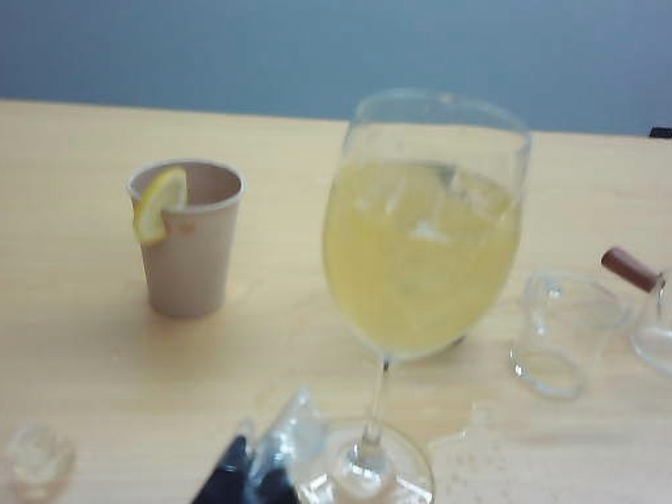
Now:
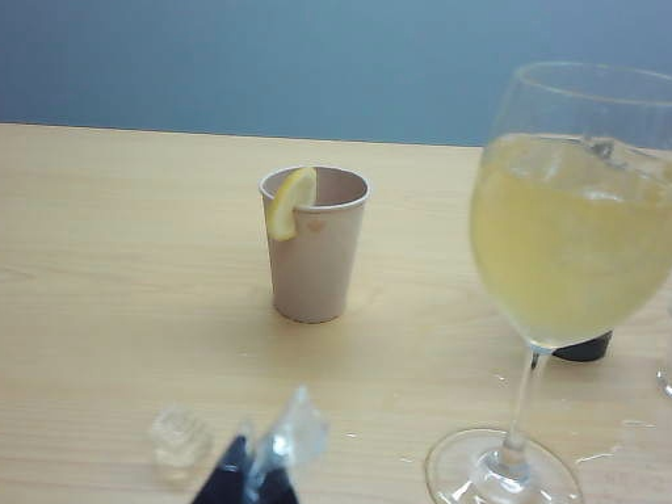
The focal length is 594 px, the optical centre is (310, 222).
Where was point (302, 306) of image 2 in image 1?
[177, 304]
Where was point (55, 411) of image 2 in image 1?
out of view
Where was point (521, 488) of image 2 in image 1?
[378, 479]
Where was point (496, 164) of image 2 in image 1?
[342, 194]
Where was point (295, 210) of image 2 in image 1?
[164, 213]
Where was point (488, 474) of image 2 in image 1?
[348, 467]
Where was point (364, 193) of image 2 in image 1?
[238, 191]
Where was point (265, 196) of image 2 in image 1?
[133, 196]
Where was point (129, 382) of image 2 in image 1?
out of view
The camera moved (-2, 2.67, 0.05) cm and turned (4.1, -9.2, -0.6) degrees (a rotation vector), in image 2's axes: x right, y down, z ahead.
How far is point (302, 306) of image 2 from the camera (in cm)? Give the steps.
Same point in image 1: (177, 304)
Lens distortion: small
With the camera's turn undone = (177, 304) rotated by (-4.1, 9.2, 0.6) degrees = (272, 345)
Shift in y = 345 - 306 = 39 px
Pixels from centre = 345 - 222 = 123 px
Depth = (focal length · move down - pixels from centre · move ahead) / shift = (594 · 2.67 - 123 · 0.05) / 39 = (1585.98 - 6.15) / 39 = 1579.83 / 39 = 40.5 cm
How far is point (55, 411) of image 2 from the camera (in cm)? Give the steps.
Same point in image 1: out of view, so can't triangulate
Depth by eye ≈ 33.2 cm
